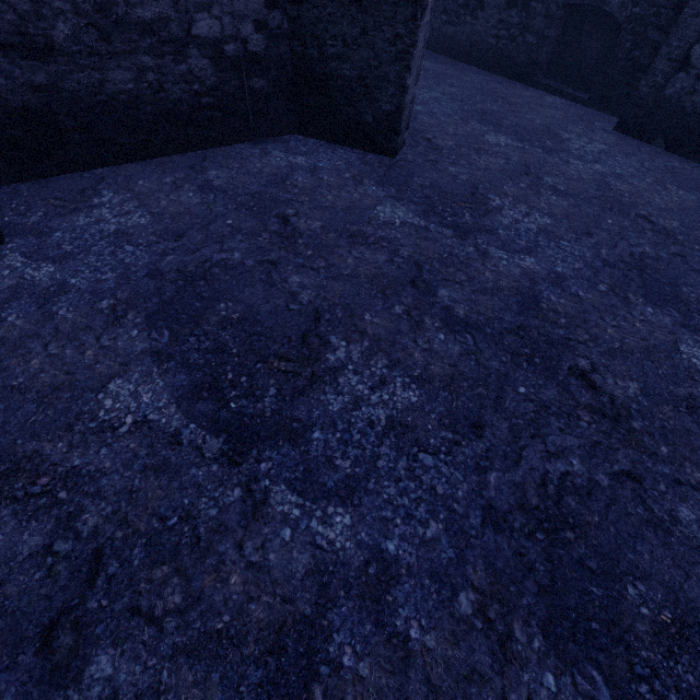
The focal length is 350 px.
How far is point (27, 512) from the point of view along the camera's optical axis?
6.31 feet

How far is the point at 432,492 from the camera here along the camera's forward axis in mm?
2166

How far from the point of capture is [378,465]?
225 centimetres

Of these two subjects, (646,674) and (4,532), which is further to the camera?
(4,532)

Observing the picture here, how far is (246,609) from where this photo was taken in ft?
5.69

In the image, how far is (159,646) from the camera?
1624 millimetres

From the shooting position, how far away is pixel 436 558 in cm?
194

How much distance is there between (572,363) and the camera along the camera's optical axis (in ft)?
9.60

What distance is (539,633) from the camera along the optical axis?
177cm

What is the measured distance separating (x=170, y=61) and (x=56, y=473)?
449 cm

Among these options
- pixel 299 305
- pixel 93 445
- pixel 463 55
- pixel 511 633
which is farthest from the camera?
pixel 463 55

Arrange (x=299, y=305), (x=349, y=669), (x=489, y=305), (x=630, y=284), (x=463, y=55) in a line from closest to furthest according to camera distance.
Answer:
1. (x=349, y=669)
2. (x=299, y=305)
3. (x=489, y=305)
4. (x=630, y=284)
5. (x=463, y=55)

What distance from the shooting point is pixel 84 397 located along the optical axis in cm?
238

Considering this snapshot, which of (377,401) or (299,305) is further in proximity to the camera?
(299,305)

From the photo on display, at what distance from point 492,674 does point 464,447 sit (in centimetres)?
113

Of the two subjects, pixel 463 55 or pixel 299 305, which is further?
pixel 463 55

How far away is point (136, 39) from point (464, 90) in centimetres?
662

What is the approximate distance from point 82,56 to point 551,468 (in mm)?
5724

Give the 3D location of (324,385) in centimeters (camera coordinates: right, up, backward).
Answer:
(-19, -26, -259)

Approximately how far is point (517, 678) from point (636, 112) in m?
8.79

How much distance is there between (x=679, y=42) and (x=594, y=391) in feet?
22.7

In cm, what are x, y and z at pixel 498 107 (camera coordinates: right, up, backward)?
(300, 490, -707)

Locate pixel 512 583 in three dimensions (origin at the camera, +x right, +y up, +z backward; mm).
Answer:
(881, -1266, -1897)
